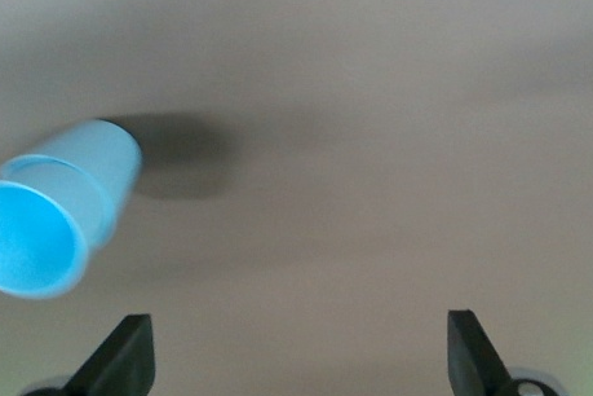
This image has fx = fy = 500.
To line up with the bright sky-blue cup, the gripper must shift left.
In camera coordinates, the bright sky-blue cup has a depth of 31.2 cm.
